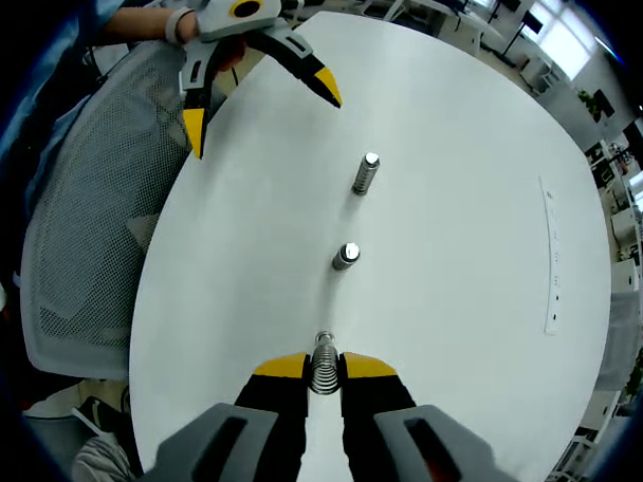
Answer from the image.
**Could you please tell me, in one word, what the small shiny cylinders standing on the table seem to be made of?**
Metal

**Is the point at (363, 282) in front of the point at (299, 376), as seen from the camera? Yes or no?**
No

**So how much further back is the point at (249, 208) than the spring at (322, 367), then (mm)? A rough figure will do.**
132 millimetres

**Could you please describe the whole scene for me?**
The view looks down on a white table with rounded edges in what looks like an office, with a grey mesh chair beside it. Two small metallic cylinders stand on the table, and a gripper at the bottom holds a coiled piece between its yellow-tipped jaws. At the top left, a person's hand holds another gripper, and a white strip lies towards the right side of the table.

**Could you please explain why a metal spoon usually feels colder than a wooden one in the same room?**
Metal conducts heat away from your hand faster than wood does, so it feels colder even at the same temperature.

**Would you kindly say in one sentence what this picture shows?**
A gripper with yellow-tipped jaws holds a coiled spring piece over a white table where two small metallic cylinders stand, while a second gripper is held nearby.

